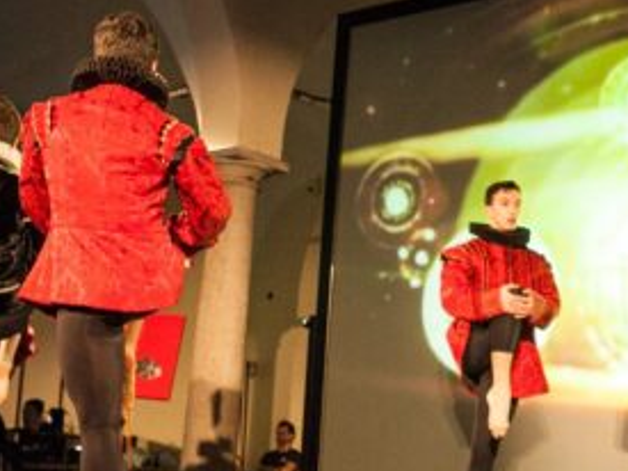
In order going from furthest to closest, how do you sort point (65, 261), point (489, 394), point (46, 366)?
point (46, 366), point (489, 394), point (65, 261)

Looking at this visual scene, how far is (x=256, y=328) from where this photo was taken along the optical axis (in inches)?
609

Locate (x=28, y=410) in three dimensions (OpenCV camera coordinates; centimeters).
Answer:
(-262, 165, 1102)

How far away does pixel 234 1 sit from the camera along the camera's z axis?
784cm

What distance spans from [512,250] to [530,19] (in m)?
1.89

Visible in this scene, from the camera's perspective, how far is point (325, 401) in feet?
21.8

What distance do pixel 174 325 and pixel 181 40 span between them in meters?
6.59

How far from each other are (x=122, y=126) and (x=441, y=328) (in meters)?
3.51

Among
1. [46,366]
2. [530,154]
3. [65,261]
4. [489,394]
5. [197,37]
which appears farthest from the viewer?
[46,366]

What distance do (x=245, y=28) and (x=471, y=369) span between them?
4.01 meters

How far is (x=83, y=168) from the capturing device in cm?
286

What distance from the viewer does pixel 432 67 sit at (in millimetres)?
6550

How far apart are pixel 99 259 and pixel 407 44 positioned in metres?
4.24

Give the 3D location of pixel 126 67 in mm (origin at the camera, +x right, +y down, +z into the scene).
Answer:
(-455, -417, 2947)

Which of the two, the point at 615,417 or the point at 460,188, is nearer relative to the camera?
the point at 615,417

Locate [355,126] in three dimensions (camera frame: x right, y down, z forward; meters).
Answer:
(0.26, -0.66, 6.93)

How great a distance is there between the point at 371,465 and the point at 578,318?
1607 millimetres

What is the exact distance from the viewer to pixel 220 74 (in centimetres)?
797

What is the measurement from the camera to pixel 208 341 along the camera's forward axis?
7.77 metres

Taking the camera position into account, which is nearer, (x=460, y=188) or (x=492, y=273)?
(x=492, y=273)

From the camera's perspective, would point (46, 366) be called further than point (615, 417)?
Yes

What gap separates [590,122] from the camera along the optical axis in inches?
222

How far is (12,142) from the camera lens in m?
3.86
